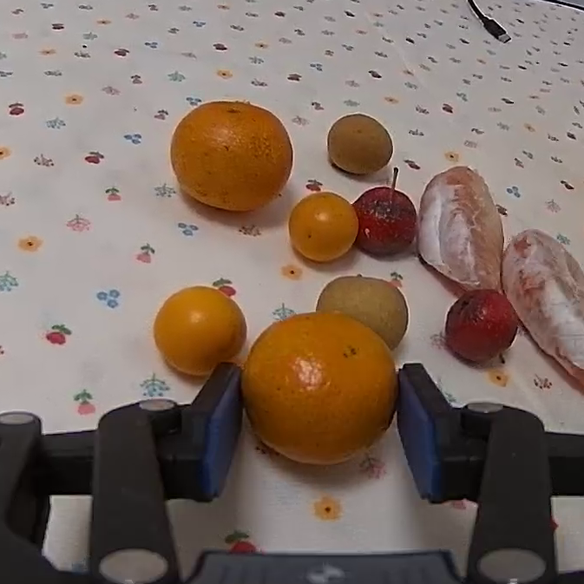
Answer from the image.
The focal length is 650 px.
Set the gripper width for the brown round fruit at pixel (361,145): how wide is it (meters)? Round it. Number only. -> 0.03
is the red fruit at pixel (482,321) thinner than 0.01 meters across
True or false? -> False.
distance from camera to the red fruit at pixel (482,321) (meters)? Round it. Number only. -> 0.20
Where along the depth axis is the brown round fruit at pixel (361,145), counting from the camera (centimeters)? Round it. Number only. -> 27
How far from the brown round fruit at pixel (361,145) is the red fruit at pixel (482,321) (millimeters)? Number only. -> 98
